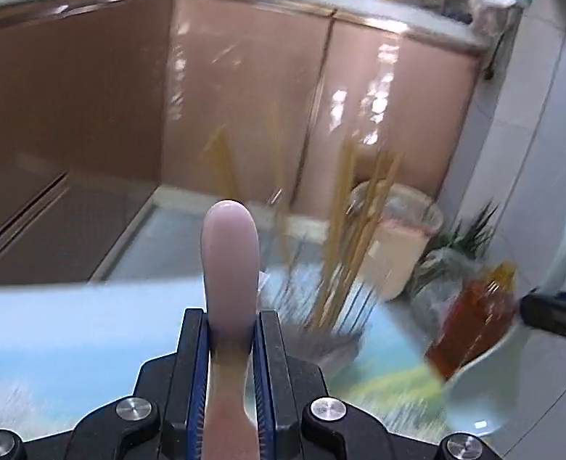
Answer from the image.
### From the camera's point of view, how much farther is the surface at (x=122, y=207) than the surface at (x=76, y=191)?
30.8 centimeters

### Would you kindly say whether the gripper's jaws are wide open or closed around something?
Closed around something

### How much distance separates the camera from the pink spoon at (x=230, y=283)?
11.5 centimeters

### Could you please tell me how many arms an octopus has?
Eight arms

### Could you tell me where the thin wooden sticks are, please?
In the utensil holder

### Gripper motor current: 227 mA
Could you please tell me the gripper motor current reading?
The gripper motor current is 227 mA.

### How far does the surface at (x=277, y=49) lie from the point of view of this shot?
118.3 centimeters

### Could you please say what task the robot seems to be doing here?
The gripper seems to be holding a pink utensil, perhaps to put it in or take it from the holder.

